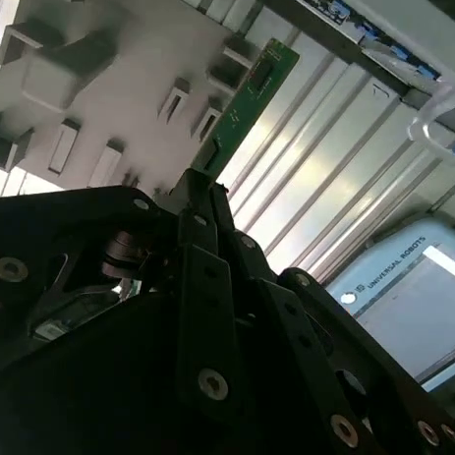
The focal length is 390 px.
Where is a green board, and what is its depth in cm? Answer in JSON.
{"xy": [260, 84], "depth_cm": 16.6}
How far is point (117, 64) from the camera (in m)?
0.350
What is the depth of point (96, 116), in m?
0.374
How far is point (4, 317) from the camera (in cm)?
7.0
